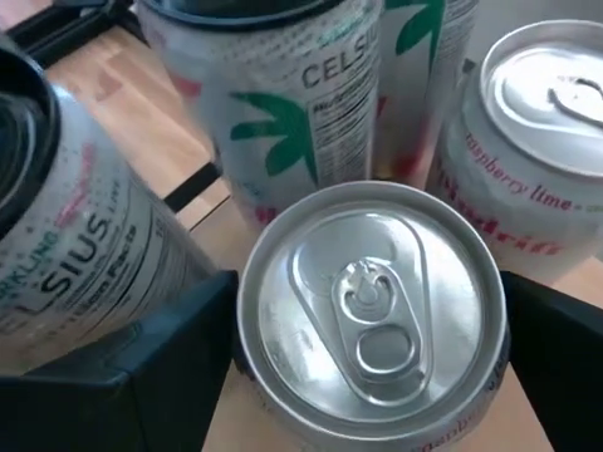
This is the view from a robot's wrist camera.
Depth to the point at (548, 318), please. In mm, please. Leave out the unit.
80

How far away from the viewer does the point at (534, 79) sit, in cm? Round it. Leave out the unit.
11

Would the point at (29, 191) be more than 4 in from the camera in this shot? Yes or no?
no

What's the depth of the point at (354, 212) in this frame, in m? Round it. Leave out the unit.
0.10

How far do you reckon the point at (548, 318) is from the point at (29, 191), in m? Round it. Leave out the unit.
0.10

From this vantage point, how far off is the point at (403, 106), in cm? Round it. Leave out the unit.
16

